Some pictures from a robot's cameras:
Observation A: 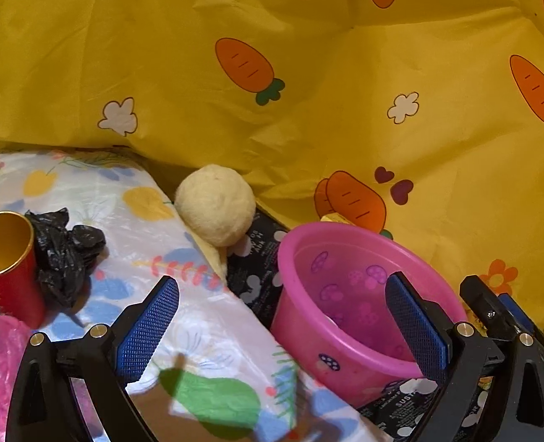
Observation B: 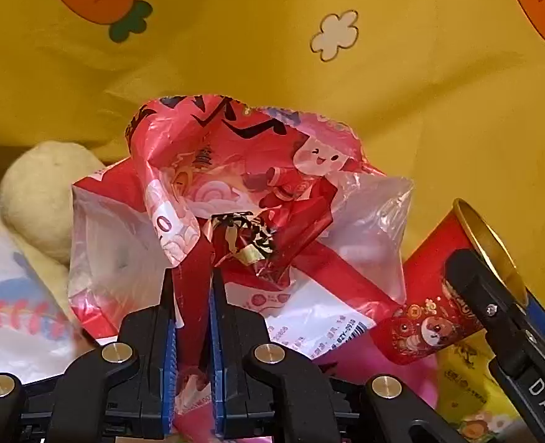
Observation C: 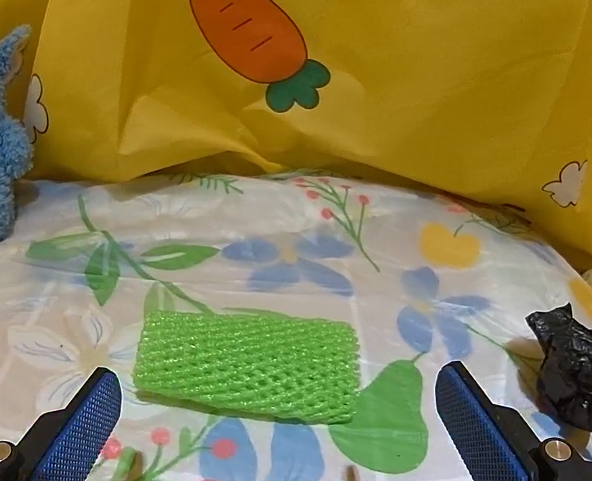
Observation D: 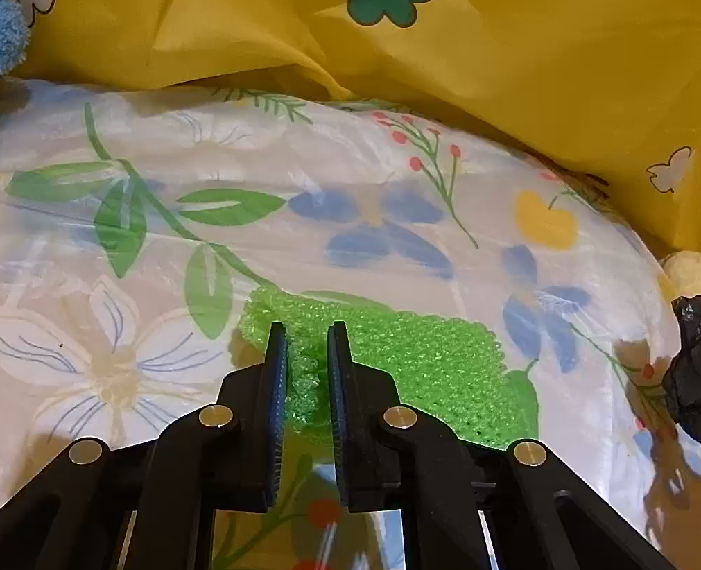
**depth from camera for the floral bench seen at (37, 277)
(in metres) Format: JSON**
{"result_m": 0.142}

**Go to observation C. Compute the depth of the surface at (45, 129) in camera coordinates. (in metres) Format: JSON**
{"result_m": 0.283}

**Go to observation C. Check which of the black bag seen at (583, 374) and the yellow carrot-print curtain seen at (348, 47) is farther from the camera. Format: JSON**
{"result": "yellow carrot-print curtain"}

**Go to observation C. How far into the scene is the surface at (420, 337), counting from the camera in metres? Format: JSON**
{"result_m": 0.268}

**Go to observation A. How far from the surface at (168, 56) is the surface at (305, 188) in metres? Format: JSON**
{"result_m": 0.377}

